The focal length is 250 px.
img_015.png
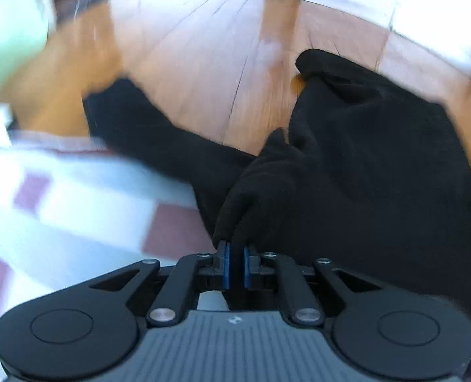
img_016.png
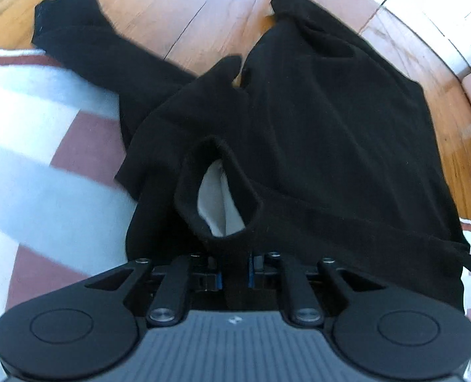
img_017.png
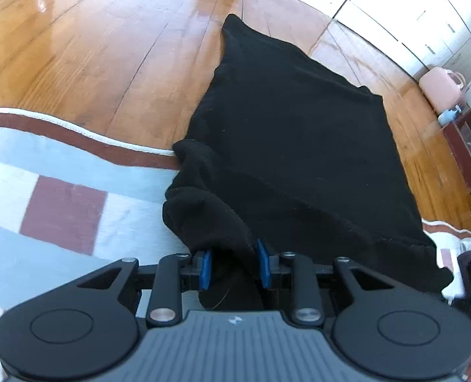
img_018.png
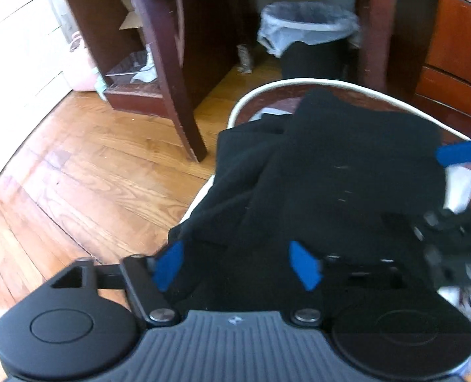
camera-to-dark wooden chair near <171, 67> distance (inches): 16.9
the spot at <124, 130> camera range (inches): 27.2
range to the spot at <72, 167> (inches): 25.1
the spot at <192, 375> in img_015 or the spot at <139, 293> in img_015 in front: spot at <192, 375> in img_015
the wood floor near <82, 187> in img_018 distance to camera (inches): 23.1
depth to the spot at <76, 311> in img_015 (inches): 2.3
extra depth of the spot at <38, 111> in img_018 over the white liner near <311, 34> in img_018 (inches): 15.9
